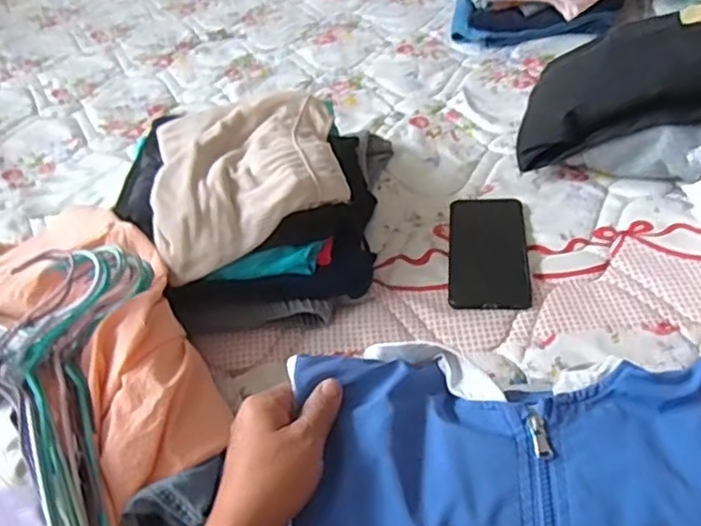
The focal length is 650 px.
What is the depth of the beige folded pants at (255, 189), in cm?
62.6
